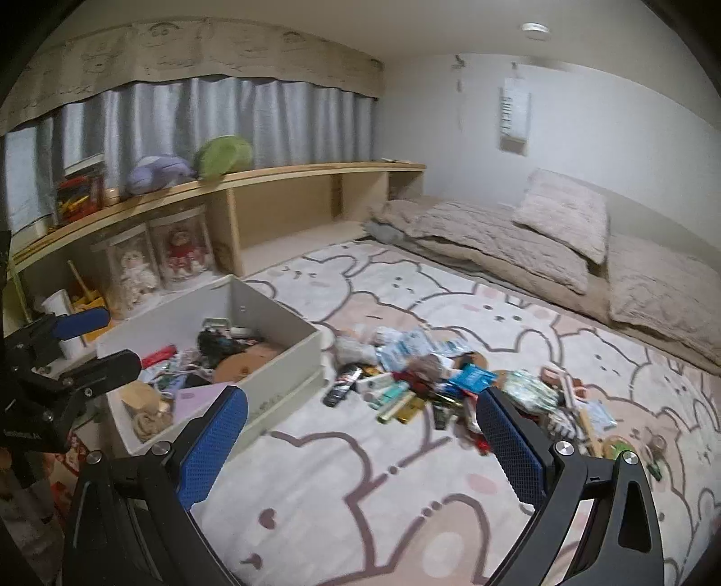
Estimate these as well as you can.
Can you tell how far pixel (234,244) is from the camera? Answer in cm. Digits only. 65.7
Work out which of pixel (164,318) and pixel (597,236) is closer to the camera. pixel (164,318)
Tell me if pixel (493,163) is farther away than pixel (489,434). Yep.
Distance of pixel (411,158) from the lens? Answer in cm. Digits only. 129.1
